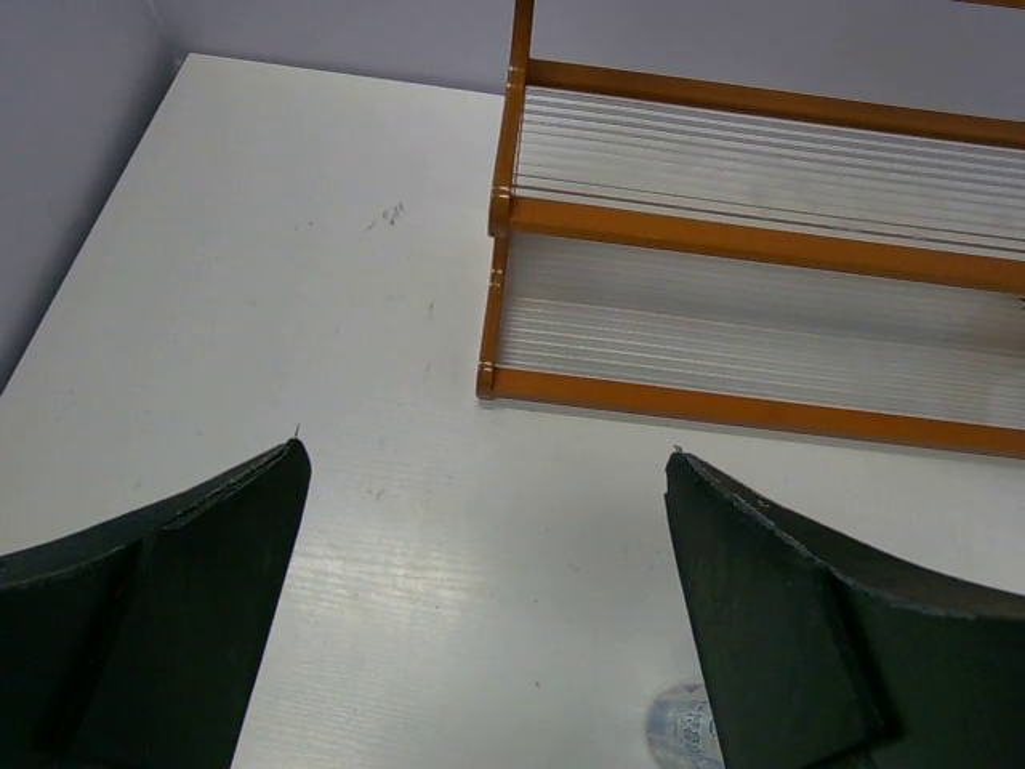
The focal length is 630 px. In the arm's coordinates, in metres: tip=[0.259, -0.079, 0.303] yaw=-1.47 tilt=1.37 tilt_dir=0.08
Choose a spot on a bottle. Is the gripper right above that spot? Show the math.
Bottle: at (681, 724)
Where the gripper would land: (457, 626)
Offset right in the image ≈ 0.142 m
Offset up in the image ≈ -0.056 m
Image right, in the arm's axes = (cos(yaw), sin(yaw)) = (cos(-1.47), sin(-1.47)) = (0.101, -0.995)
Image up, in the arm's axes = (-sin(yaw), cos(yaw)) = (0.995, 0.101)
Move = offset right * image right + offset up * image up = 0.142 * (0.101, -0.995) + (-0.056) * (0.995, 0.101) = (-0.041, -0.147) m
New position = tip + move = (0.259, -0.079) + (-0.041, -0.147) = (0.218, -0.226) m
Distance to move = sqrt((-0.041)^2 + (-0.147)^2) = 0.153 m
Lined up (within 0.02 m)? 0.153 >= 0.02, so no
